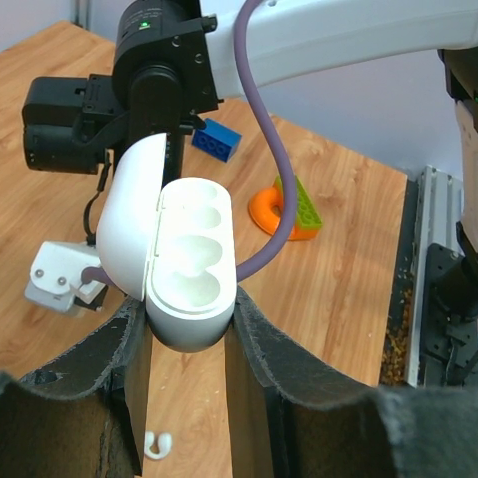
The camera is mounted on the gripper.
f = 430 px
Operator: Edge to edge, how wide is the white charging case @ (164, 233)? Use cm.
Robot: roughly 3.7 centimeters
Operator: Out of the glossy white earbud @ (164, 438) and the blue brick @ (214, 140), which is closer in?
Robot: the glossy white earbud
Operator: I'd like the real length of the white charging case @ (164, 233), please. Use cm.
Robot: About 6.2 centimeters.
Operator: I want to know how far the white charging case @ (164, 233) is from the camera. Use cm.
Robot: 11.9 centimeters from the camera.
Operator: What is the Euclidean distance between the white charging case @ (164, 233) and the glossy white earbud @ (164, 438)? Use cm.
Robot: It's about 32.0 centimeters.
